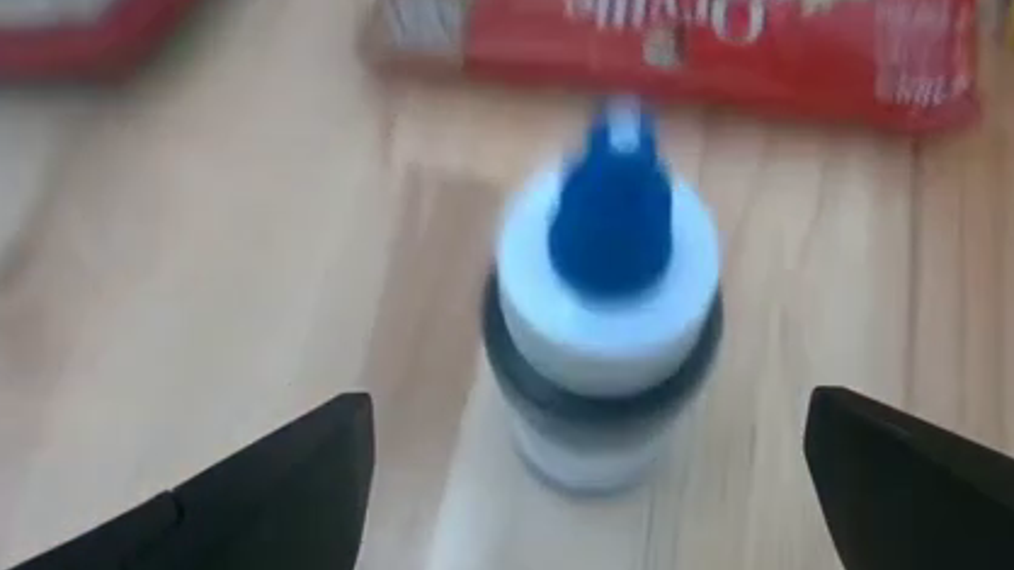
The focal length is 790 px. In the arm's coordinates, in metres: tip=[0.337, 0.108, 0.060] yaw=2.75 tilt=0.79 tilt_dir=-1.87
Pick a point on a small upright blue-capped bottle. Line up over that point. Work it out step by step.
Small upright blue-capped bottle: at (595, 328)
Going straight down, the gripper lands at: (601, 423)
Error right in the picture: about 0.000 m
Error up in the picture: about 0.005 m
Picture right, in the arm's axes = (cos(yaw), sin(yaw)) = (cos(2.75), sin(2.75)) = (-0.924, 0.382)
Picture up, in the arm's axes = (-sin(yaw), cos(yaw)) = (-0.382, -0.924)
Move = error right * picture right + error up * picture up = 0.000 * (-0.924, 0.382) + 0.005 * (-0.382, -0.924) = (-0.002, -0.005) m
New position = tip + move = (0.337, 0.108) + (-0.002, -0.005) = (0.335, 0.103) m
Distance to move = sqrt((-0.002)^2 + (-0.005)^2) = 0.005 m
Lined up already (within 0.02 m)? 0.005 < 0.02, so yes
